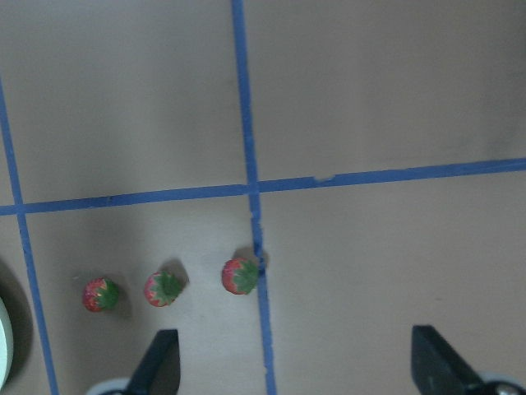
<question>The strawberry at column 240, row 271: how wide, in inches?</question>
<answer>1 in.</answer>
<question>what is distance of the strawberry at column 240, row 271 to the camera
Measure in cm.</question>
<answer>32 cm.</answer>
